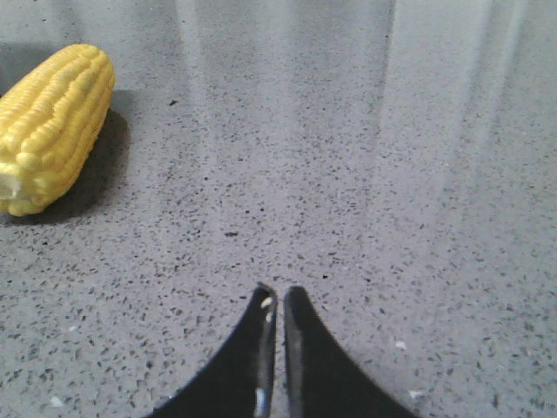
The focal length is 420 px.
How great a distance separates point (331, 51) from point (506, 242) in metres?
0.271

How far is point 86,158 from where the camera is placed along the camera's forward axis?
0.256 m

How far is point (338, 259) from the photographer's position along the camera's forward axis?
18.7 centimetres

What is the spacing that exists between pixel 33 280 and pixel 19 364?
40 mm

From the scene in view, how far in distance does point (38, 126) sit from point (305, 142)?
0.146m

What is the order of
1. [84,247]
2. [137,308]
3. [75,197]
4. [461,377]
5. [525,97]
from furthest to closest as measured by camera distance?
[525,97]
[75,197]
[84,247]
[137,308]
[461,377]

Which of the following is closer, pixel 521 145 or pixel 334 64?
pixel 521 145

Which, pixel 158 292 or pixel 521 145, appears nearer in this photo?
pixel 158 292

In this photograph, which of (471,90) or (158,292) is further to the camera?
(471,90)

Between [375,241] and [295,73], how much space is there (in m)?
0.213

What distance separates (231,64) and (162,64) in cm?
6.3

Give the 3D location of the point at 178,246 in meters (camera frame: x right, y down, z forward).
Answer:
(-0.047, 0.021, 0.195)

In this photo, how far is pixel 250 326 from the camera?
0.295ft

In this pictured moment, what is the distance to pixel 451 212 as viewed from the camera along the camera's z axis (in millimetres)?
212

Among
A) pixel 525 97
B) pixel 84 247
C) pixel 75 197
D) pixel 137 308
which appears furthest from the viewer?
pixel 525 97

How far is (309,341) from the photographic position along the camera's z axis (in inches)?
3.31

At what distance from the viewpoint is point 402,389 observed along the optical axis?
0.140 meters

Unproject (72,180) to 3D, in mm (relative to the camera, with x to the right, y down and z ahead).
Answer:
(-104, -9, 213)

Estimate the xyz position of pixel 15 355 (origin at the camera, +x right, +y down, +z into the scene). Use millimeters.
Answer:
(-94, 55, 151)

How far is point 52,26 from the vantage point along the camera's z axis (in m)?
0.486

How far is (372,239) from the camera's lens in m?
0.197

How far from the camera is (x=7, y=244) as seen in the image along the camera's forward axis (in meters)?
0.196

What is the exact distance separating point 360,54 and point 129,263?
0.998 feet
